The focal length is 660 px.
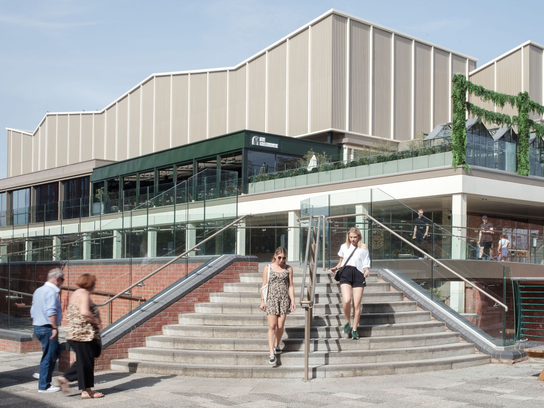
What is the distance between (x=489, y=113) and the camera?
1020 inches

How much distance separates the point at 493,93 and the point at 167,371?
21.2 metres

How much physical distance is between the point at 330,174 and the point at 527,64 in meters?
18.1

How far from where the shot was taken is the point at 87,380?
25.8 feet

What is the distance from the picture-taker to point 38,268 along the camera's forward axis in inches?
731

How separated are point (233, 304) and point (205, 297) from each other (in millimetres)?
759

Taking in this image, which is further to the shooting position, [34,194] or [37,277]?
[34,194]

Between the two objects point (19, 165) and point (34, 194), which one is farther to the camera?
point (19, 165)

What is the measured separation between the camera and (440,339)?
1066 centimetres

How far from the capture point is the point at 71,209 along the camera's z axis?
35594 millimetres

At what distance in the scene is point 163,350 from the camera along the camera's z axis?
992cm

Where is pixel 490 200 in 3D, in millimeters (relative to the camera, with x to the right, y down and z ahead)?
(8693, -124, 25997)

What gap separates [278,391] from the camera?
8.19 metres

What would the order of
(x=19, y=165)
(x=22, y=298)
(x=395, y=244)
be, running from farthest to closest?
(x=19, y=165), (x=22, y=298), (x=395, y=244)

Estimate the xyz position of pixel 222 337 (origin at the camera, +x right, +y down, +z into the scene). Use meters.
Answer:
(-0.77, 2.08, 10.23)

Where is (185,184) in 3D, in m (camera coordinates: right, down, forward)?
(-1.97, -0.45, 14.99)

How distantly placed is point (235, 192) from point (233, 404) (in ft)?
26.0

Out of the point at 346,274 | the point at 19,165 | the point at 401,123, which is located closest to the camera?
the point at 346,274

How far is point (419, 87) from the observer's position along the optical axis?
39495mm

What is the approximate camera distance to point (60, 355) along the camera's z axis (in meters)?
9.80

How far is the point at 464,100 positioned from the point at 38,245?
15.9m

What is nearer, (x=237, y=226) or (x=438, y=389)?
(x=438, y=389)

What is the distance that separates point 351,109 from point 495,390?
2890cm
